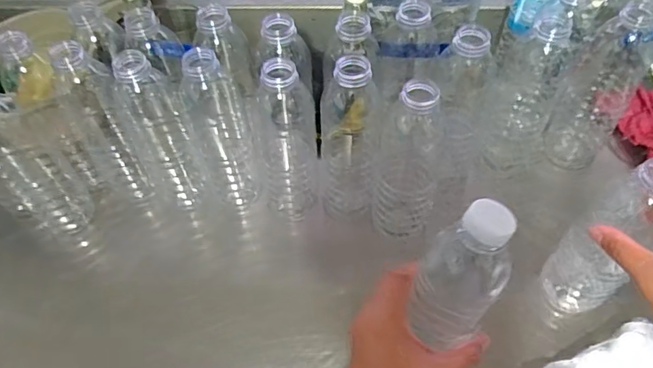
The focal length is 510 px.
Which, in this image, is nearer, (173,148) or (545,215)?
(173,148)

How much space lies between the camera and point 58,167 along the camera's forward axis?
561 millimetres

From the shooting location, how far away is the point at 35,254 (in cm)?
59.1

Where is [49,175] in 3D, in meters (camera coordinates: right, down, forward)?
(-0.303, -0.010, 0.557)

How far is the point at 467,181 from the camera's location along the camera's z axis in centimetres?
62.4

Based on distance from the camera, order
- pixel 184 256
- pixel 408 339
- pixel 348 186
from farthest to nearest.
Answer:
pixel 184 256, pixel 348 186, pixel 408 339

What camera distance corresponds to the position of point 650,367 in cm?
45.5

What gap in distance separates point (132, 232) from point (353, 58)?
0.353 metres

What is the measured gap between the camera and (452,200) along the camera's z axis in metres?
0.619

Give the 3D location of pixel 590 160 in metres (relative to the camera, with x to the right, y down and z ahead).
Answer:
(0.315, -0.028, 0.616)

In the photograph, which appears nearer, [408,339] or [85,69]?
[408,339]

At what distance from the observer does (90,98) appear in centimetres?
53.1

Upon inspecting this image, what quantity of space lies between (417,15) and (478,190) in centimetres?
23.7

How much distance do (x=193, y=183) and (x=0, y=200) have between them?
0.218 meters

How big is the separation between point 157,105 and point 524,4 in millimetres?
418

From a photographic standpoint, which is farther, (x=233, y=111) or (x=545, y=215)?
(x=545, y=215)

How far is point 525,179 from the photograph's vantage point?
0.631 meters

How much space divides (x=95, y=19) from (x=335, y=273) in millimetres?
359

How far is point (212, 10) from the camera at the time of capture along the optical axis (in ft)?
1.590

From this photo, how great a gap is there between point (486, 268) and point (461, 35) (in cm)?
22.4

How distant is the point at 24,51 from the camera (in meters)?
0.489

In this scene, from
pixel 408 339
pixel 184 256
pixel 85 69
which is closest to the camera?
pixel 408 339

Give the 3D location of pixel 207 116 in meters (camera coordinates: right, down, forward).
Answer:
(-0.114, -0.064, 0.488)
